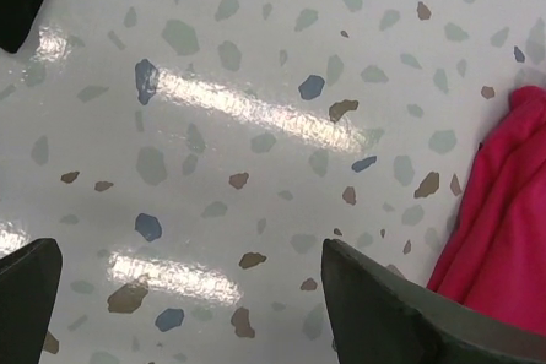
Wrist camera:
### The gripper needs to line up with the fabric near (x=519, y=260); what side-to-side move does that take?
7.2in to the right

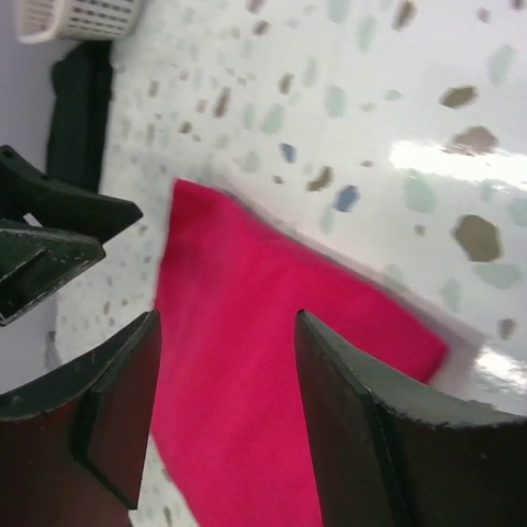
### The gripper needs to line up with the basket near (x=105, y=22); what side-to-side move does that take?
5.1in to the left

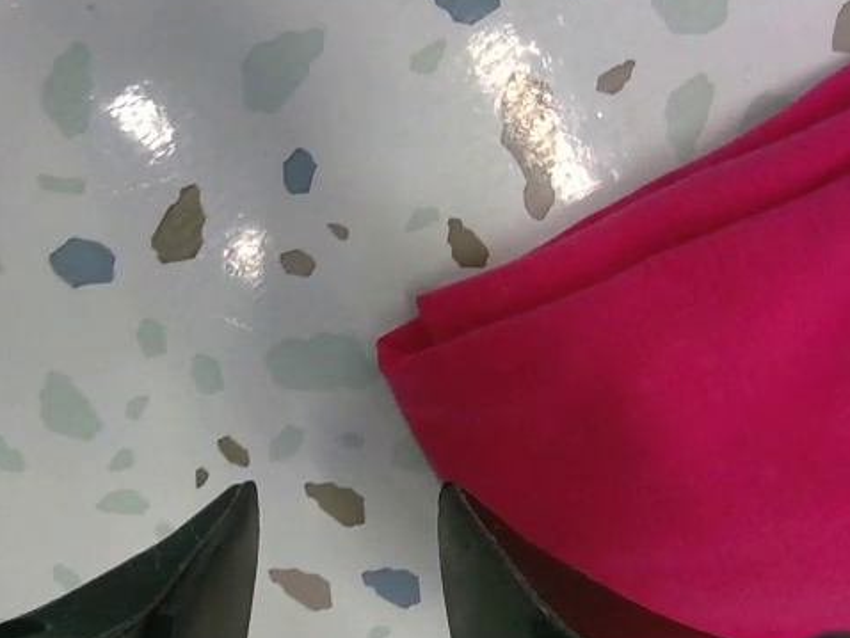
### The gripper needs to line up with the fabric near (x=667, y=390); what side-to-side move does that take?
2.6in to the right

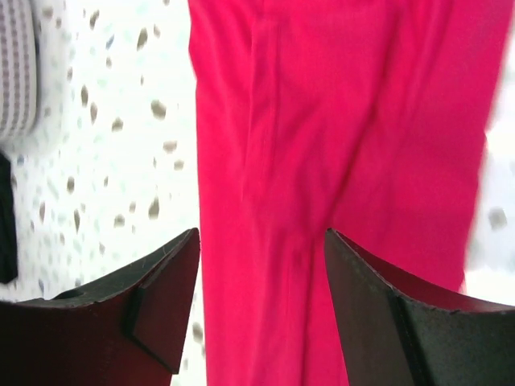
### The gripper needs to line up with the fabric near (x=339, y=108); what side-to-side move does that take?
2.2in to the right

